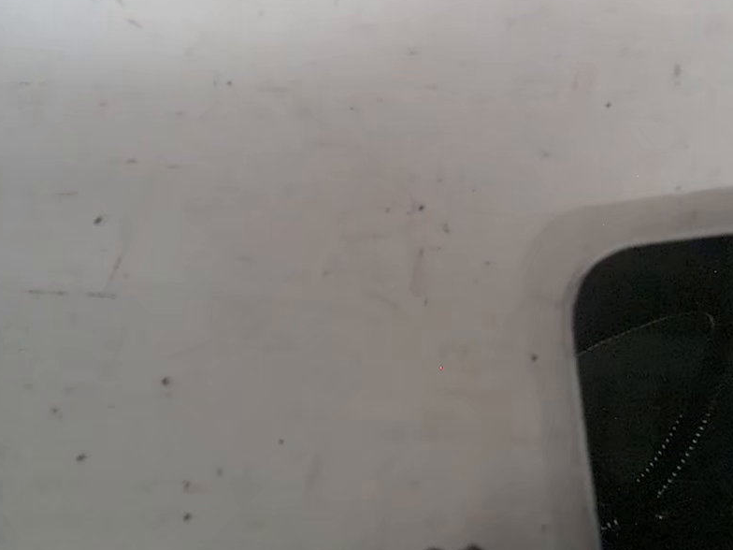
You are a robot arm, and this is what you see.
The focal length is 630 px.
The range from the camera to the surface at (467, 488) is 10 cm.
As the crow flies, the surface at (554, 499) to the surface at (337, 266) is 5 cm.
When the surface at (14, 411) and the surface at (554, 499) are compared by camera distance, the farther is the surface at (14, 411).
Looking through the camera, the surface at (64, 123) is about 12 cm away.
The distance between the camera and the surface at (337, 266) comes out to 11 cm.
